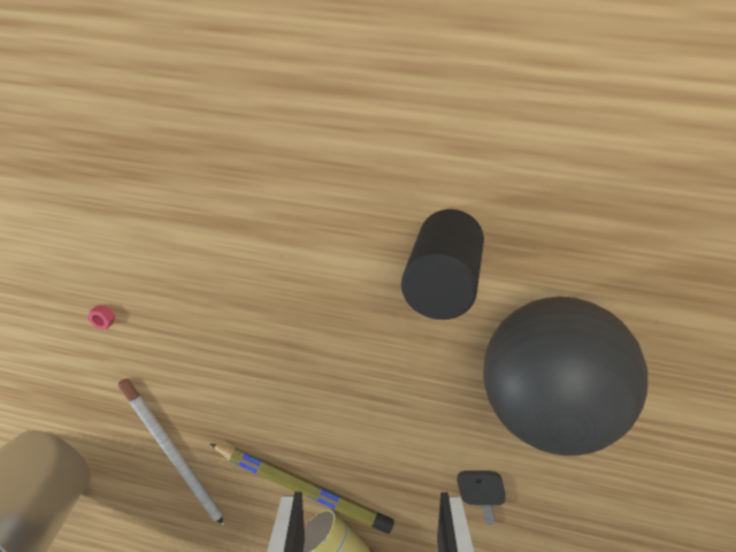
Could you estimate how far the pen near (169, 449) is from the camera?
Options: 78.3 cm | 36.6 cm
36.6 cm
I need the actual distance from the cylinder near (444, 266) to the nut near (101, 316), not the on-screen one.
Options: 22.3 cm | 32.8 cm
22.3 cm
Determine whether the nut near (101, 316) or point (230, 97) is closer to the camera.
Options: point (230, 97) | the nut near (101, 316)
point (230, 97)
